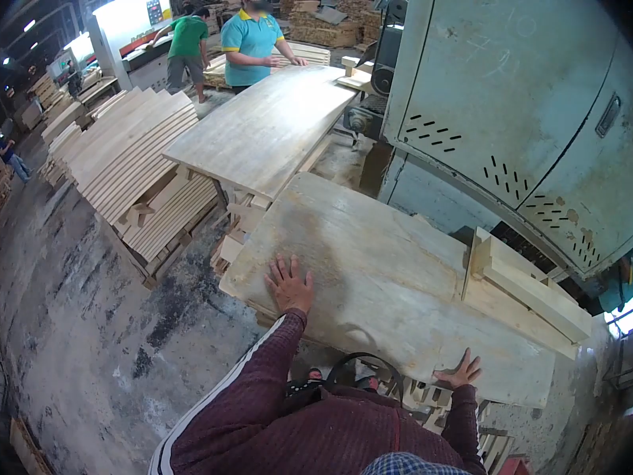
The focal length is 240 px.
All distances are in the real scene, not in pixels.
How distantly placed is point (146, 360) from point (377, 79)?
77.46 inches

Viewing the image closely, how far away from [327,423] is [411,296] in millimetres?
503

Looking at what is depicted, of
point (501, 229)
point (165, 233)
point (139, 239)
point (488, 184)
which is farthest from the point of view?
point (165, 233)

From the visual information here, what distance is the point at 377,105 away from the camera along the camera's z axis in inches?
41.23

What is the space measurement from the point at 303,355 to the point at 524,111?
145.7 cm

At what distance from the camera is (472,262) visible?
0.670 metres

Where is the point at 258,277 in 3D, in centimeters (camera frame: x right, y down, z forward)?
(-15.4, 10.6, 62.9)

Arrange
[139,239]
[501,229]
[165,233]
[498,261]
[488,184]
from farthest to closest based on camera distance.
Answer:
[165,233] → [139,239] → [501,229] → [488,184] → [498,261]

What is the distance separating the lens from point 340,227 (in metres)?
0.726

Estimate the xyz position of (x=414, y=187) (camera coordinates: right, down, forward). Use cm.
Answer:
(37.4, -19.1, 85.9)

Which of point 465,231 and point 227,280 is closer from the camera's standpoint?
point 227,280

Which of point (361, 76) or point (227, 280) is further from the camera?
point (361, 76)

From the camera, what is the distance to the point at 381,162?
4.356 ft

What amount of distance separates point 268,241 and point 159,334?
118.3cm

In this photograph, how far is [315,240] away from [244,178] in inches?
12.47

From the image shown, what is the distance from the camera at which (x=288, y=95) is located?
3.563ft

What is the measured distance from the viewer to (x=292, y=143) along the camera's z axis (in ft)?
2.900

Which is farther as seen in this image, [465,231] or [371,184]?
[371,184]

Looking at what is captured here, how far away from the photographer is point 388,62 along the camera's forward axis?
0.757 metres

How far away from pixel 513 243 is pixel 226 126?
1.273m

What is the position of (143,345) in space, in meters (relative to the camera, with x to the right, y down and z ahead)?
(-1.128, 0.703, 1.177)

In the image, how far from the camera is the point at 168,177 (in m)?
1.213

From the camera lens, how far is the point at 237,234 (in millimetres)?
939
